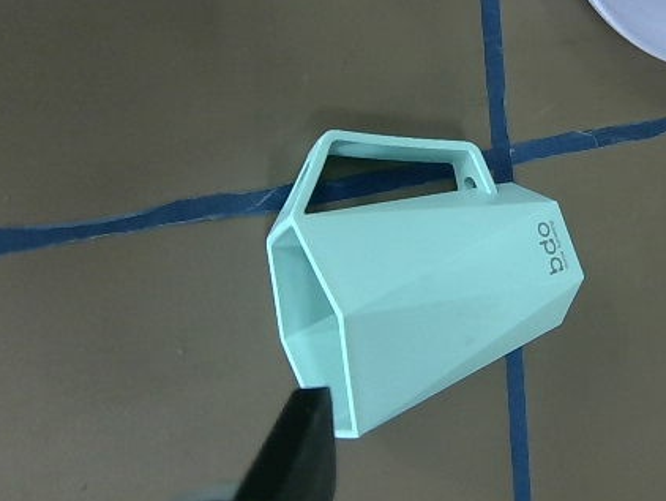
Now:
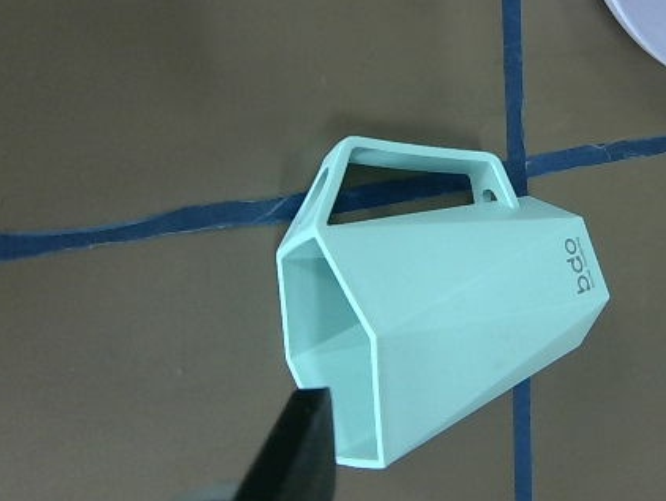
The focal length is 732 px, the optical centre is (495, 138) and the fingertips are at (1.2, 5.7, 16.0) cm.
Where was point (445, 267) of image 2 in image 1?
[412, 250]
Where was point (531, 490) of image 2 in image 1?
[528, 464]
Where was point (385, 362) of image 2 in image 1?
[354, 339]
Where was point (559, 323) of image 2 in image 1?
[532, 302]
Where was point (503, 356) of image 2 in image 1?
[475, 333]
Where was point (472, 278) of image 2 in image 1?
[439, 260]
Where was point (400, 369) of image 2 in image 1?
[363, 344]
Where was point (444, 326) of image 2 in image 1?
[408, 305]
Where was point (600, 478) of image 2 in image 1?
[600, 452]
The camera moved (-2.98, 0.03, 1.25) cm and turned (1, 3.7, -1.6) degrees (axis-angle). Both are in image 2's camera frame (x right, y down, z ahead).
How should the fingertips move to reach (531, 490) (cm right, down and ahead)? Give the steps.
In image 1: (528, 464)
Lens distortion: small
Without the rotation = (528, 464) rotated by (-1, -3.7, 1.6) degrees = (471, 479)
Parallax in x = 471 - 531 = -60 px
Pixels from centre = 471 - 495 = -24 px
Depth = (focal length * move right - pixels from centre * move ahead) / parallax = (732 * (-2.98) - (-24) * 1.25) / (-60) = (-2181.36 - (-30)) / (-60) = -2151.36 / (-60) = 35.9 cm
Right of the camera = (x - centre x) * depth / focal length = (531 - 495) * 35.9 / 732 = 1.8 cm
Down from the camera = (y - centre y) * depth / focal length = (490 - 138) * 35.9 / 732 = 17.3 cm
From the fingertips = (right, down, depth) - fingertips = (1.8, 17.3, 35.9) - (1.2, 5.7, 16.0) = (0.6, 11.6, 19.9) cm
If I closed now, would that point be between the fingertips? no
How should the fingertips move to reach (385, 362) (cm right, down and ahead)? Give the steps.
In image 1: (354, 339)
Lens distortion: small
Without the rotation = (354, 339) rotated by (-1, -3.7, 1.6) degrees = (298, 351)
Parallax in x = 298 - 385 = -87 px
Pixels from centre = 298 - 495 = -197 px
Depth = (focal length * move right - pixels from centre * move ahead) / parallax = (732 * (-2.98) - (-197) * 1.25) / (-87) = (-2181.36 - (-246.25)) / (-87) = -1935.11 / (-87) = 22.2 cm
Right of the camera = (x - centre x) * depth / focal length = (385 - 495) * 22.2 / 732 = -3.3 cm
Down from the camera = (y - centre y) * depth / focal length = (362 - 138) * 22.2 / 732 = 6.8 cm
From the fingertips = (right, down, depth) - fingertips = (-3.3, 6.8, 22.2) - (1.2, 5.7, 16.0) = (-4.5, 1.1, 6.2) cm
If I closed now, would that point be between the fingertips? no
